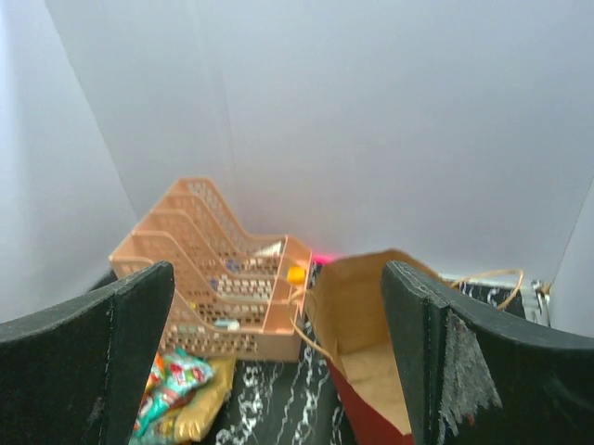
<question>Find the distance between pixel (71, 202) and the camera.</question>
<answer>97.1 cm.</answer>
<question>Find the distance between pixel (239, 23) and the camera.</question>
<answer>76.3 cm.</answer>
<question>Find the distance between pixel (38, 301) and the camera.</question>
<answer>91.7 cm.</answer>
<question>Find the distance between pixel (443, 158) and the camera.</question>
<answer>77.8 cm.</answer>
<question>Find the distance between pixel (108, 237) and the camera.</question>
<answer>110.0 cm.</answer>
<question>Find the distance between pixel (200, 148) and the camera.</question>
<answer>97.0 cm.</answer>
